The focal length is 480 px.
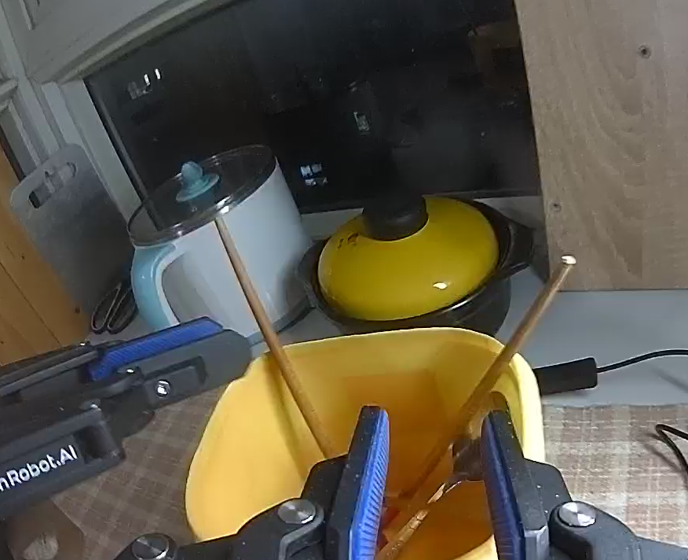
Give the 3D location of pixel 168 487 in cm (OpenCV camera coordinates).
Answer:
(-15.9, 17.5, 37.5)

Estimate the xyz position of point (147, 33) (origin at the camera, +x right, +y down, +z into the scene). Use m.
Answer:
(-0.248, -0.291, 0.494)

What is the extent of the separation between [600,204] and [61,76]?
69.4 cm

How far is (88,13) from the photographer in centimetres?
46.5

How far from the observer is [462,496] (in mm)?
264

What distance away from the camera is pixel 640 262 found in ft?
1.158

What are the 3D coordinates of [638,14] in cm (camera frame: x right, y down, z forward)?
(19.5, -19.0, 25.3)

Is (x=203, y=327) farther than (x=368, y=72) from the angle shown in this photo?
No

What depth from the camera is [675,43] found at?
0.250 meters

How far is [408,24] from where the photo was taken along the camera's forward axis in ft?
1.399

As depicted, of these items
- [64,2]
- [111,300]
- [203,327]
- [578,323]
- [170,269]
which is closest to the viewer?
[203,327]

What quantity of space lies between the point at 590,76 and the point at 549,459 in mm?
273

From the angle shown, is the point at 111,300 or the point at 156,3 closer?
the point at 156,3

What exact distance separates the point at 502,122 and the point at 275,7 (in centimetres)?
27.3

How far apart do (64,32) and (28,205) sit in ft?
0.772

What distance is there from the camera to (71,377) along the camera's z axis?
0.182 m

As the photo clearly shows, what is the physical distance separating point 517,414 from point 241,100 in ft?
1.678

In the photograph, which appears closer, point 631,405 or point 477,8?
point 631,405

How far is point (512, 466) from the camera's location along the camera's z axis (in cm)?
9.1

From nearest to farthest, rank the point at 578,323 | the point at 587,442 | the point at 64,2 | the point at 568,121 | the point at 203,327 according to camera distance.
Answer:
the point at 203,327
the point at 587,442
the point at 568,121
the point at 578,323
the point at 64,2

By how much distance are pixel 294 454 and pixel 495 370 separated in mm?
122

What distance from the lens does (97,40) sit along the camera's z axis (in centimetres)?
48.6

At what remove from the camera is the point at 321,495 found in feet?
0.303
